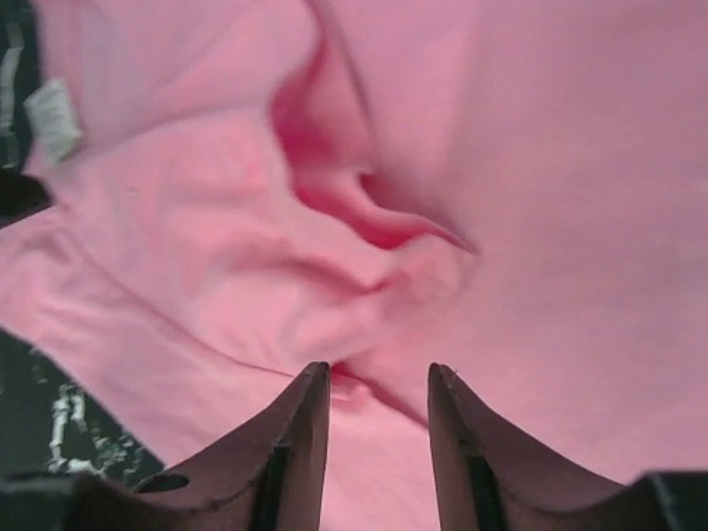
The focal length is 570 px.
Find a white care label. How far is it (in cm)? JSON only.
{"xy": [48, 107], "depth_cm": 30.2}
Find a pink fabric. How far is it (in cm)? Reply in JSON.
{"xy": [611, 122], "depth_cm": 18.4}
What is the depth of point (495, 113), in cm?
20.0
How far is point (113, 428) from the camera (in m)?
0.321
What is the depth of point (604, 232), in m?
0.190
